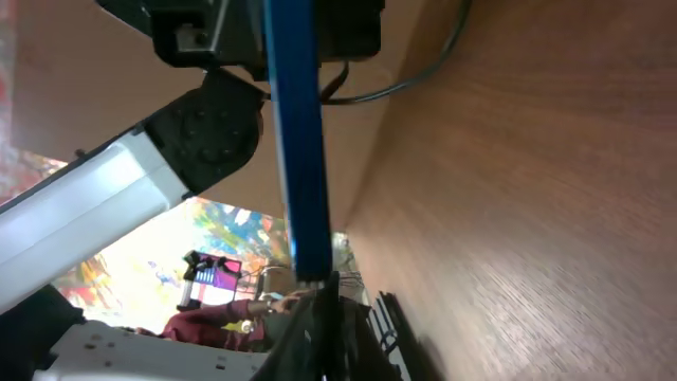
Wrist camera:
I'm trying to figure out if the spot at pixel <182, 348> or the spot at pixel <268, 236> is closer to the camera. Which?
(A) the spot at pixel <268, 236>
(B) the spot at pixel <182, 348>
(B)

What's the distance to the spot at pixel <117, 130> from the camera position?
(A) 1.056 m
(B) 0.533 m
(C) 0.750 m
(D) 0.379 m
(C)

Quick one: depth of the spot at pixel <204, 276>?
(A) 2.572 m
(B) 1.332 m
(A)

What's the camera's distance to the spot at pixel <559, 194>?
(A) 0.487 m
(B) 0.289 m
(B)

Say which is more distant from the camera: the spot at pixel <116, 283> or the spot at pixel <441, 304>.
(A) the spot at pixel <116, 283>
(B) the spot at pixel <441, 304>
(A)

